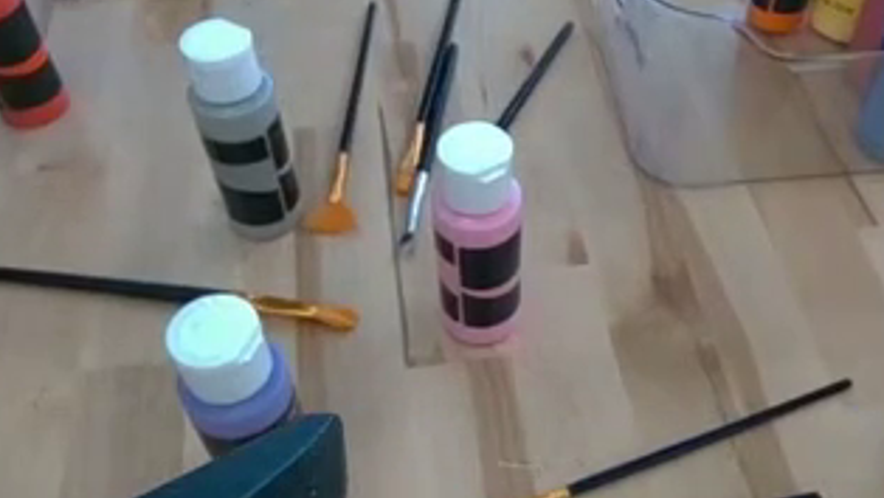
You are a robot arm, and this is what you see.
<question>Tell which is farther away: the purple bottle located at (235,384) or the pink bottle located at (480,212).</question>
<answer>pink bottle</answer>
<question>Could a parallel gripper set to 7 cm close around the grey-labelled bottle located at (235,108)?</question>
<answer>yes</answer>
<question>What's the grasp width for the pink bottle located at (480,212)? Answer in cm.</question>
<answer>3.1</answer>
